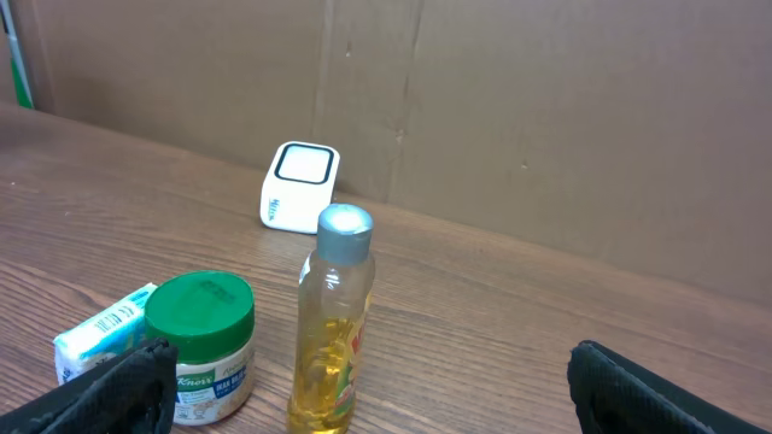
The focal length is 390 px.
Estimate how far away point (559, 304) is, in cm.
46.4
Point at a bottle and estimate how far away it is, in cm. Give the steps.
Location: (339, 269)
Opposite edges: (299, 315), (363, 325)
Size in pixels = sqrt((363 - 299)^2 + (325 - 315)^2) = 65 px
True size ≈ 3.9 cm
Distance = focal length * true size / size in pixels = 390 * 3.9 / 65 = 23.4 cm
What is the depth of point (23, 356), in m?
0.289
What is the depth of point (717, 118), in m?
0.488
